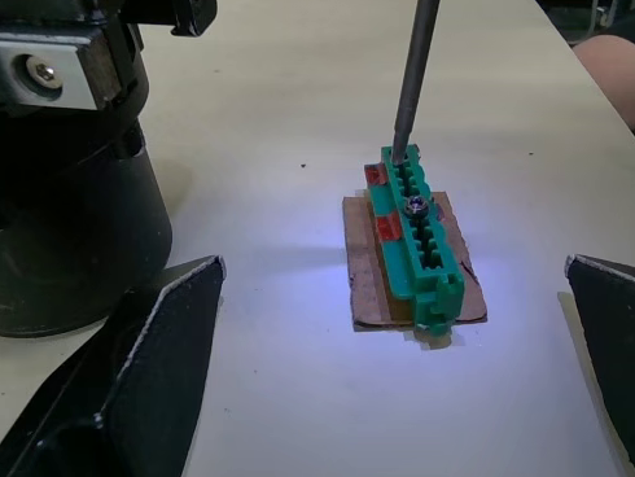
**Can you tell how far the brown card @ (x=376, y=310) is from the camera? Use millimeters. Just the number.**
106

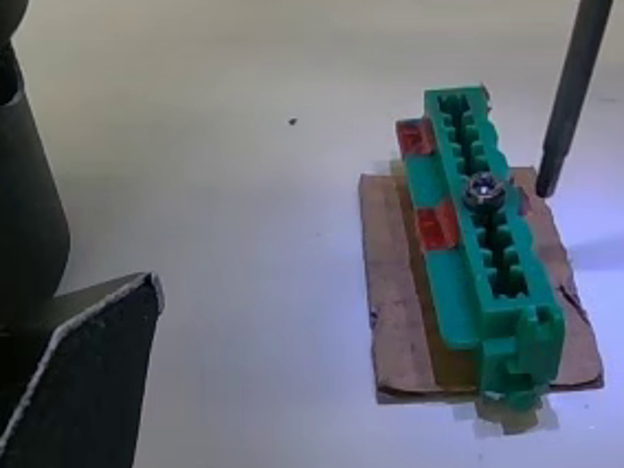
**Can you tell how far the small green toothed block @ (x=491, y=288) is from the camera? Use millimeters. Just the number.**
100

